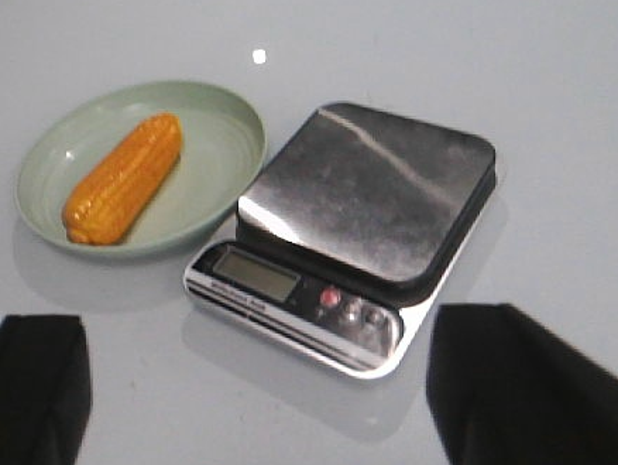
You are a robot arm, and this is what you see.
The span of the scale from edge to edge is 139 mm.
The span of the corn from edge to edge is 45 mm.
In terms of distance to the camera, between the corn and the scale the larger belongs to the corn.
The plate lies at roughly 556 mm from the camera.
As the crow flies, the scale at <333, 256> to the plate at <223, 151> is 170 mm.
